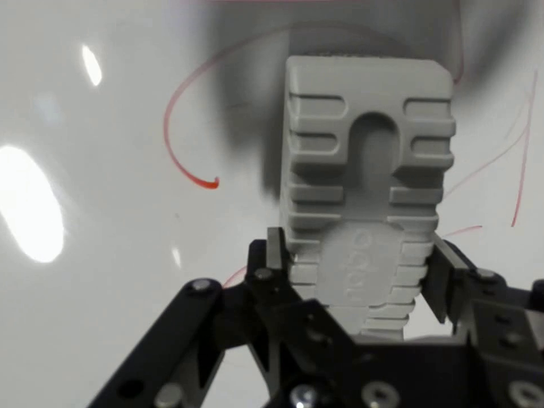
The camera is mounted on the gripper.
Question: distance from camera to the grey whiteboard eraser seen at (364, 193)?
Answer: Approximately 14.3 centimetres.

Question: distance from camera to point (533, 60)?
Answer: Approximately 20.1 centimetres.

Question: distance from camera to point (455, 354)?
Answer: Approximately 9.4 centimetres.

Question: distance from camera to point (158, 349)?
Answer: Approximately 9.6 centimetres.

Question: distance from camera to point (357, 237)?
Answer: Approximately 14.9 centimetres.

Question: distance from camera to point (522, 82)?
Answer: Approximately 20.6 centimetres.

